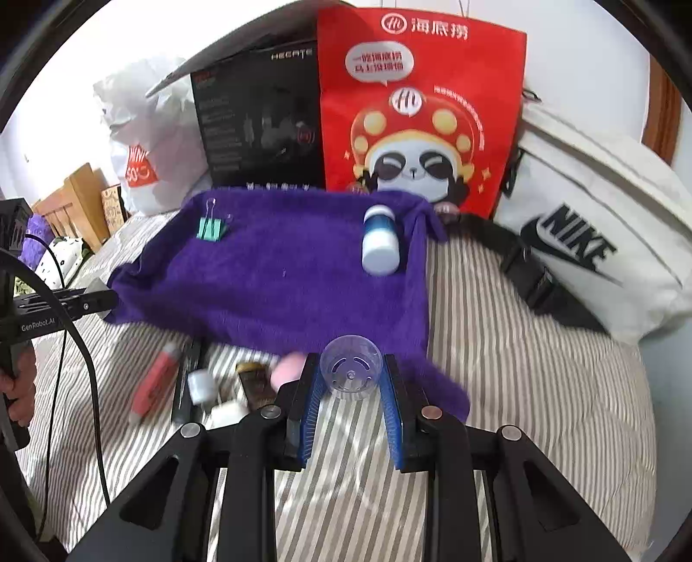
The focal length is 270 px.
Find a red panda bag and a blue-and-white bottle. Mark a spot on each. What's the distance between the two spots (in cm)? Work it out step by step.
Red panda bag: pixel (420, 113), depth: about 23.6 cm
Blue-and-white bottle: pixel (379, 244), depth: about 24.1 cm
Gap across the image: about 16.1 cm
Depth gap = 24.1 - 23.6 = 0.5 cm
Distance = sqrt(gap across the image^2 + depth gap^2) = sqrt(16.1^2 + 0.5^2) = 16.1 cm
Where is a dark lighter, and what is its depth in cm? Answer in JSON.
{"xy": [255, 383], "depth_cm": 18.1}
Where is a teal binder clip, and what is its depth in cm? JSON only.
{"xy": [212, 227], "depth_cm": 30.5}
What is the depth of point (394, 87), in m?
0.224
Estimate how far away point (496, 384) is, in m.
0.185
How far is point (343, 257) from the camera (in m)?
0.280
